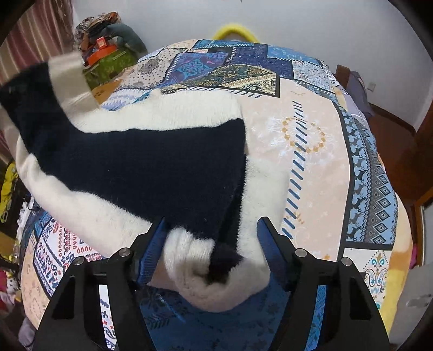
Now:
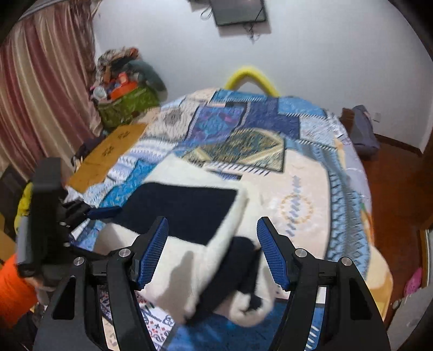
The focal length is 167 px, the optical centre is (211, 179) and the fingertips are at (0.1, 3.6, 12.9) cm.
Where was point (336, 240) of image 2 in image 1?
[360, 181]
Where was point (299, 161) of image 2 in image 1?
[297, 88]
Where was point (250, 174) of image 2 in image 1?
[237, 96]
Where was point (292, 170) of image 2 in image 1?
[291, 95]
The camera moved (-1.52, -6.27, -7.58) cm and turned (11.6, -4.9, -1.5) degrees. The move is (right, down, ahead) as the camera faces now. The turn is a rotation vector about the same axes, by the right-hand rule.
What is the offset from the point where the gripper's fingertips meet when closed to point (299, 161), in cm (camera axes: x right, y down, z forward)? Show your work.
Match in image 1: (297, 88)
Lens distortion: too large to triangulate
Estimated depth ≈ 30.7 cm
Right of the camera ≈ 17.9 cm
Down from the camera ≈ -3.7 cm
Offset = (right, down, depth) - fingertips = (17.9, -3.7, 30.7) - (0.1, 3.6, 12.9) = (17.8, -7.3, 17.8) cm
Is that point where the fingertips would close? no
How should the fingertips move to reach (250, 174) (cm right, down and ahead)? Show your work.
Match in image 1: (237, 96)
Lens distortion: too large to triangulate
Estimated depth ≈ 30.2 cm
Right of the camera = (x - centre x) × depth / focal length = (250 - 211) × 30.2 / 167 = 7.1 cm
Down from the camera = (y - centre y) × depth / focal length = (174 - 179) × 30.2 / 167 = -0.9 cm
Offset = (right, down, depth) - fingertips = (7.1, -0.9, 30.2) - (0.1, 3.6, 12.9) = (7.0, -4.5, 17.3) cm
Is that point where the fingertips would close? no
